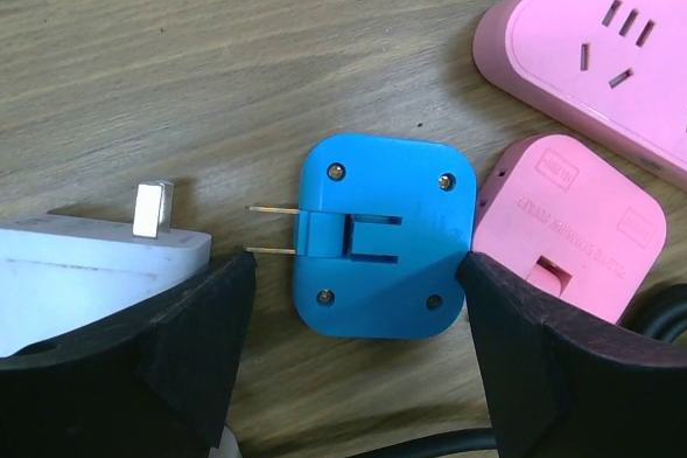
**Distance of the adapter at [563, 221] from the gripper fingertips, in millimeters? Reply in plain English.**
Right now, the adapter at [563, 221] is 70 millimeters from the gripper tips.

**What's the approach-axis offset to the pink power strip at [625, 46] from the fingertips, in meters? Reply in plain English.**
Along the tool axis, the pink power strip at [625, 46] sits beyond the tool tip by 0.041 meters.

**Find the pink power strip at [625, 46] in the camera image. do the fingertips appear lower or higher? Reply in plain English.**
The fingertips are lower in the camera image.

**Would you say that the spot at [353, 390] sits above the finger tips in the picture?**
No.

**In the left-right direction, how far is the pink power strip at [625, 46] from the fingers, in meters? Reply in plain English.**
The horizontal offset in the image from the tool tip to the pink power strip at [625, 46] is 0.080 meters right.

